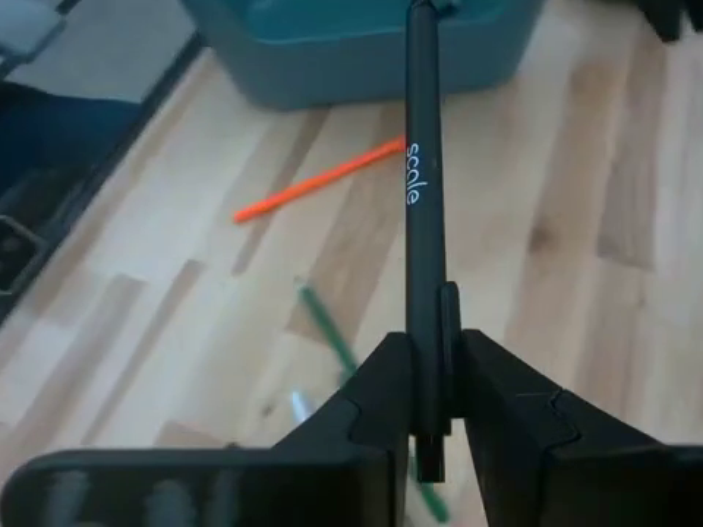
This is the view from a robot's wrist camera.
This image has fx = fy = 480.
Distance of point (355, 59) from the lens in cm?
34.1cm
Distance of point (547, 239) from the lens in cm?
31.8cm
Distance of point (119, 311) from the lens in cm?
33.3cm
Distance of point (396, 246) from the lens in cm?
33.0cm
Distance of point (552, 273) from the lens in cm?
30.6cm
